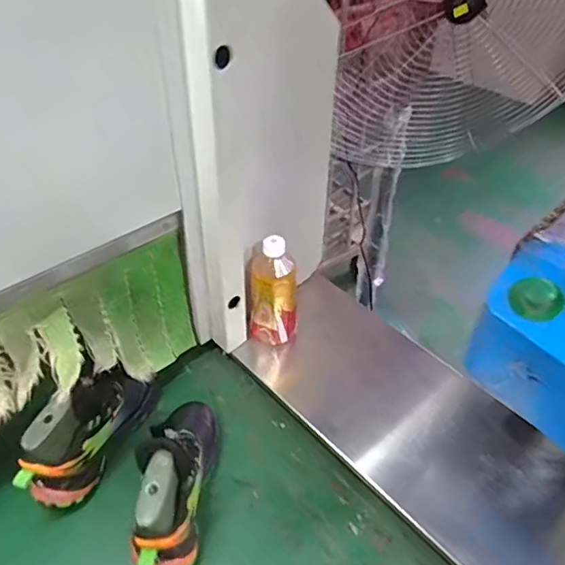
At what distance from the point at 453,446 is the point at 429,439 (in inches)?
1.25

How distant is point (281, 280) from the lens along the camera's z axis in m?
0.77

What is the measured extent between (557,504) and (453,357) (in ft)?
4.48

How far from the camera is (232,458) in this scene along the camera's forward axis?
2.411 feet

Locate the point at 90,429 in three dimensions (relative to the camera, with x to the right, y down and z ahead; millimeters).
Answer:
(-240, 185, 668)

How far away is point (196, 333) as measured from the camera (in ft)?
2.71

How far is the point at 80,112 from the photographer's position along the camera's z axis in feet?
2.70

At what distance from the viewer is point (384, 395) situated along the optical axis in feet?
2.59

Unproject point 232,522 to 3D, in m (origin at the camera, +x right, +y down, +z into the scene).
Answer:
(-0.063, 0.302, 0.675)

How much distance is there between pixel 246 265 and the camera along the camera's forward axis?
0.77 meters

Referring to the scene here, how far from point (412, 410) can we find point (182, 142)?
1.578 feet

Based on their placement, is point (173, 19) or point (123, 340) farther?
point (123, 340)

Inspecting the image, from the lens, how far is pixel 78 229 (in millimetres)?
860

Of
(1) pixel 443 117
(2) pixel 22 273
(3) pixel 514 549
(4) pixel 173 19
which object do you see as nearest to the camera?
(4) pixel 173 19

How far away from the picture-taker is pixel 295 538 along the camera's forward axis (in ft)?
2.17

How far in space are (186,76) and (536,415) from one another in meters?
0.54

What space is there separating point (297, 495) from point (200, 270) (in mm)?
328

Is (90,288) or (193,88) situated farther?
(90,288)

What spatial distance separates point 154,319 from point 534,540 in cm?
55.7

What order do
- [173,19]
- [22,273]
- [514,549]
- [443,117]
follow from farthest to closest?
[443,117], [22,273], [514,549], [173,19]

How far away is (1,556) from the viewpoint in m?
0.68

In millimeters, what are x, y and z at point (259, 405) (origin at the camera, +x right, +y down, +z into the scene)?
(-34, 182, 793)

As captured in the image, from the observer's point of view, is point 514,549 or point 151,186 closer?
point 514,549
